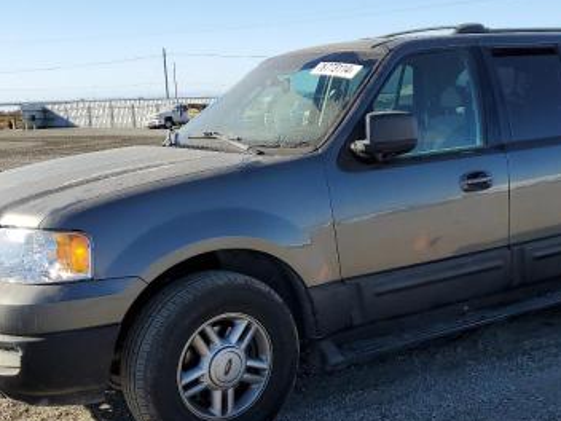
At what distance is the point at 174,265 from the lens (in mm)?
3548

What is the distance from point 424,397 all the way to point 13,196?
229 cm

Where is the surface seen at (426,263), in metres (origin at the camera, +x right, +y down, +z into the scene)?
(0.78, 0.29, 4.21)

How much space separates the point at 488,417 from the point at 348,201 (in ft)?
4.20

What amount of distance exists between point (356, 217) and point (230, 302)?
801mm

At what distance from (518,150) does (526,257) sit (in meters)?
0.63

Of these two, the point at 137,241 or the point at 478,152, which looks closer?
the point at 137,241

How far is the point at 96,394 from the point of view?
3467 millimetres

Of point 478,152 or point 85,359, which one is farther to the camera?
point 478,152

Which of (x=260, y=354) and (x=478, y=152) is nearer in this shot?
(x=260, y=354)

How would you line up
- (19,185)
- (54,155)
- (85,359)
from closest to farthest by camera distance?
1. (85,359)
2. (19,185)
3. (54,155)

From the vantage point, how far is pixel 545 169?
4.65 meters

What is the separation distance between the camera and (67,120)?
6960cm

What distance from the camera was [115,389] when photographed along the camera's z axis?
4.08m

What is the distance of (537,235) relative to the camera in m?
4.67

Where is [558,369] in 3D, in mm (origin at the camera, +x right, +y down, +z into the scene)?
(1614, 920, 4491)

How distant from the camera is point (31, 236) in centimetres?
340

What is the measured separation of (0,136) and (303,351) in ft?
161

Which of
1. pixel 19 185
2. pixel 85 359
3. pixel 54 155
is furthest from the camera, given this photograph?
pixel 54 155

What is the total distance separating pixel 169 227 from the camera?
3.51m

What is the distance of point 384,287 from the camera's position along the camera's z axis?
407 centimetres

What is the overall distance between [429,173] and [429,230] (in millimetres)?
306

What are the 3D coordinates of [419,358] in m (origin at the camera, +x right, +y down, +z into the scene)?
(0.84, 0.89, 4.73)
